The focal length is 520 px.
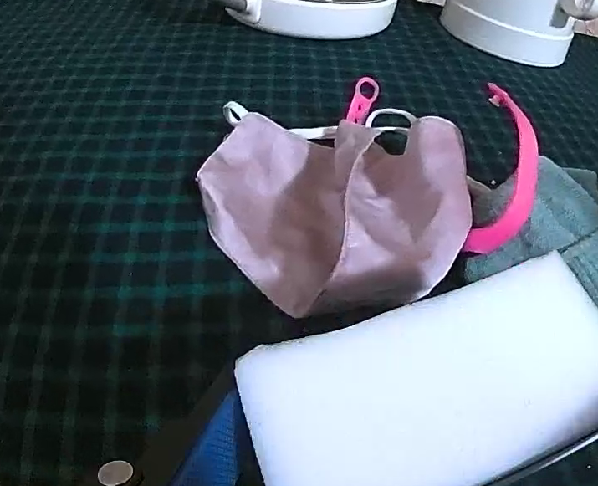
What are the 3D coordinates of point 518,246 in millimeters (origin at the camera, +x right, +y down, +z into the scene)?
(83, 2, 183)

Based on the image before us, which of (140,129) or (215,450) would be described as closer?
(215,450)

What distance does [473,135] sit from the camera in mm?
295

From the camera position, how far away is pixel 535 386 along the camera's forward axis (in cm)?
9.8

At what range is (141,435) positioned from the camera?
151 millimetres

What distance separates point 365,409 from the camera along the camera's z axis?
0.331 ft

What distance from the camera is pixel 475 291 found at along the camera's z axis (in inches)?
4.50

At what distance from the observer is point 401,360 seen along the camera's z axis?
10.6cm

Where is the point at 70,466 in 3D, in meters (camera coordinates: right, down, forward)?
(-0.075, 0.067, 0.140)

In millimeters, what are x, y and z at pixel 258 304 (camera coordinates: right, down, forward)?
(-16, 22, 192)

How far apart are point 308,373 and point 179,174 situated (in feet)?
0.52

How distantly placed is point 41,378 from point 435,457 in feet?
0.44

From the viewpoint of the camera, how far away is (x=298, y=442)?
9.8cm

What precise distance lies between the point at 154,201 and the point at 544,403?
183mm

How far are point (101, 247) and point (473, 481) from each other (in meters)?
0.17

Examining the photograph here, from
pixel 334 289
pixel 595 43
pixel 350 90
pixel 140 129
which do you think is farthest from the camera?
pixel 595 43

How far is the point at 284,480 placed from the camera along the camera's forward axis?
0.09m

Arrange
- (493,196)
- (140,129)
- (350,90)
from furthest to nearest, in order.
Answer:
(350,90) > (140,129) > (493,196)

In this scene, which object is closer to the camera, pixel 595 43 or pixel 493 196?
pixel 493 196

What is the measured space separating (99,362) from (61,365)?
1.5 cm

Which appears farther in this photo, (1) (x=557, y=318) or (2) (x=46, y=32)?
(2) (x=46, y=32)

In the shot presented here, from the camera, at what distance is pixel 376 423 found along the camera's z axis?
0.10m

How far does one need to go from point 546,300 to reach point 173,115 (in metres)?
0.23
